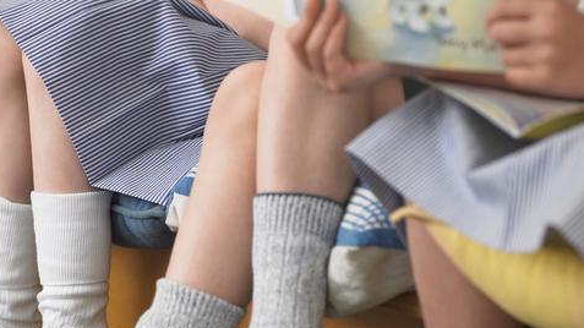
Q: Can u tell how long the sock cuff at column 296, row 213 is
Report lengths in meters.
A: 0.07
Q: The sock cuff at column 296, row 213 — depth? Report lengths in meters.
A: 1.47
Q: Which is the more faraway one, the white knee-high sock at column 74, row 282 or the grey ribbed sock at column 290, row 274?
A: white knee-high sock
